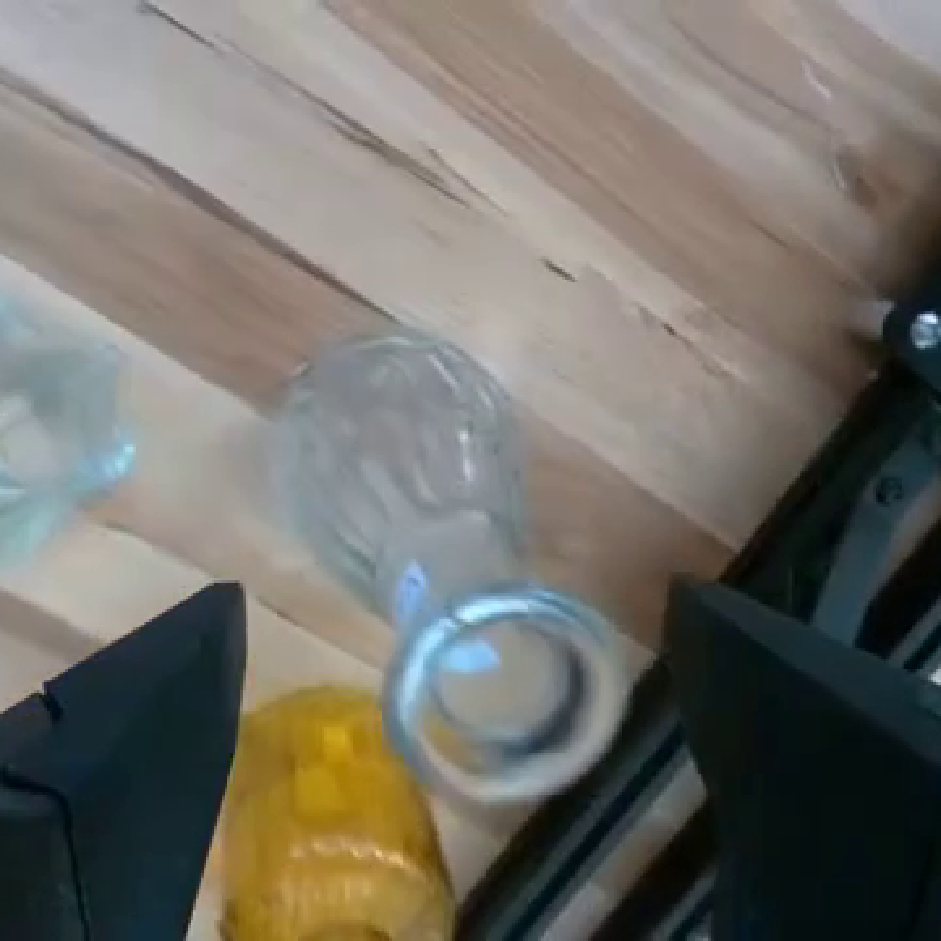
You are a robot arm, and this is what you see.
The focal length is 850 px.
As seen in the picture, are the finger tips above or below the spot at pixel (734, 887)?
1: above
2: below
1
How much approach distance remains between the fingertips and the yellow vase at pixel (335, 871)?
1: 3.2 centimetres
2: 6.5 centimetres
2
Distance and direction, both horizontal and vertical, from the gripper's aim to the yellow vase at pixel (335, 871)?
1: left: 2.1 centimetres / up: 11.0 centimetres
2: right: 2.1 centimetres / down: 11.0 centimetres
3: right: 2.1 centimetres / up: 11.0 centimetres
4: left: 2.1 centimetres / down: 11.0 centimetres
4
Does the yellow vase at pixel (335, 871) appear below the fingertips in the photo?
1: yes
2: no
1
